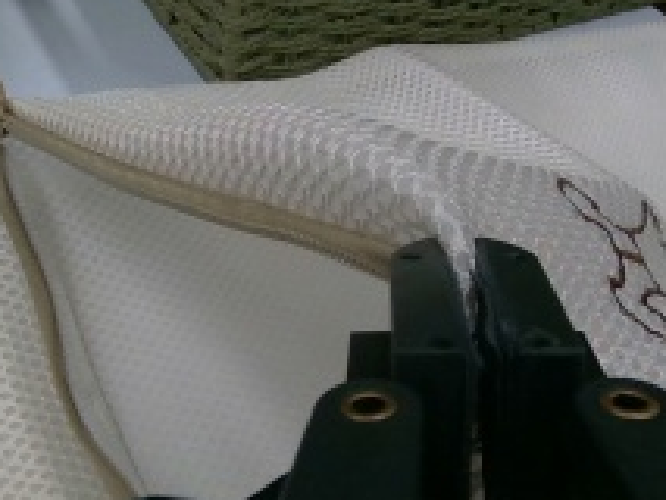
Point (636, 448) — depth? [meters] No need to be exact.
The depth is 0.06 m.
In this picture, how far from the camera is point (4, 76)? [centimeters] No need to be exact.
Depth: 30 cm.
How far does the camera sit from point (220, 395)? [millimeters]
Its depth is about 213 mm.
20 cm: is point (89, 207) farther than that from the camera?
yes
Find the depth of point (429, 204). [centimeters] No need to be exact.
Depth: 13 cm.
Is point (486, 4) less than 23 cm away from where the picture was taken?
no
